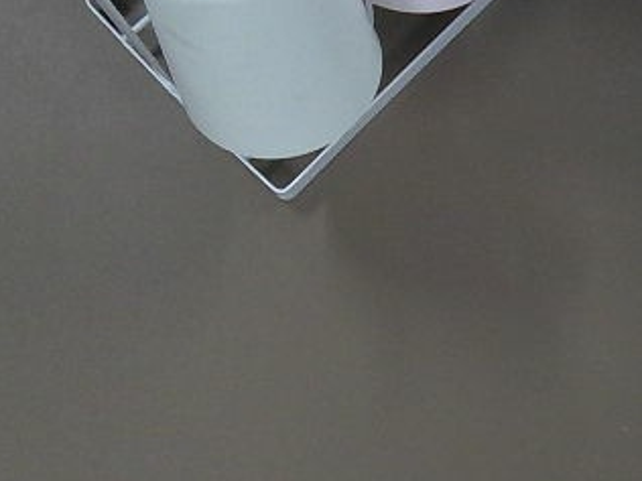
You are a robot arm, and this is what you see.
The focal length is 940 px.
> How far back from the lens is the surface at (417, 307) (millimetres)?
411 mm.
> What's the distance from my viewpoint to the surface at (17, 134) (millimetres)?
451 mm.
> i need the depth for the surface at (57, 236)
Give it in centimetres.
43.9 cm.
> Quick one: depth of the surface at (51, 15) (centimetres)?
46.0 cm.
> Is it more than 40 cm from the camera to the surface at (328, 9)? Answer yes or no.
No.
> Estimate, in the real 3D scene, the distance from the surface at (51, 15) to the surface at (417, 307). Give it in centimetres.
21.7 cm.
